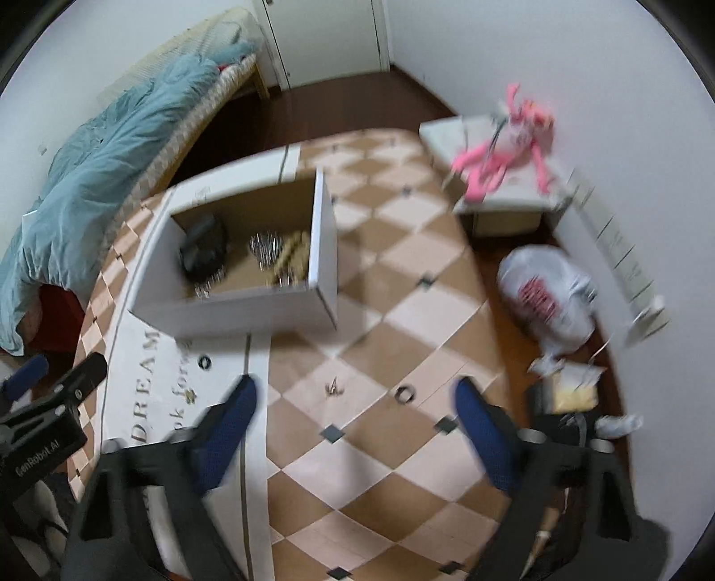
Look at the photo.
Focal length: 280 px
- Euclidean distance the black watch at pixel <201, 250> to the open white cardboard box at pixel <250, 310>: 114 mm
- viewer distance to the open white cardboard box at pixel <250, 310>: 188 mm
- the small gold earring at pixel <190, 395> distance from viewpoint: 213 mm
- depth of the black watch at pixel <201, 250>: 243 mm
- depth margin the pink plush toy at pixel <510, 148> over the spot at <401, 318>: 363 mm
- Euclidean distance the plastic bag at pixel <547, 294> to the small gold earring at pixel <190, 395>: 615 mm
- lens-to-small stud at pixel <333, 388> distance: 202 mm
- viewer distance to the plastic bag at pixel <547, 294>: 468 mm
